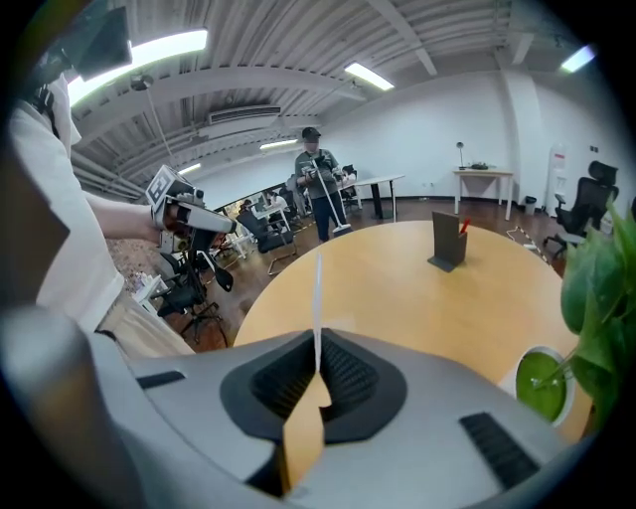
Of the pair the surface at (252, 183) and the surface at (349, 180), the one farther out is the surface at (252, 183).
Between the surface at (375, 293) and the surface at (252, 165), the distance is 5.8 m.
Relative to the camera, the surface at (230, 280) sits at a depth of 1.7 m.
